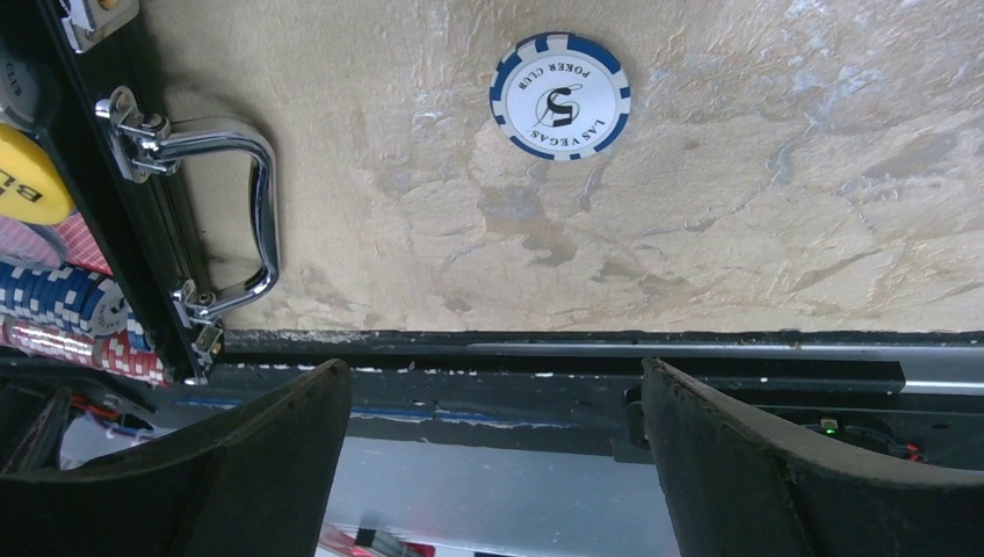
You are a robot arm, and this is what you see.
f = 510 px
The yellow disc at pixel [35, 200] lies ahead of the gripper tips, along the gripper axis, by 2 in.
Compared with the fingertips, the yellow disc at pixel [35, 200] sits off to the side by 6 in to the left.
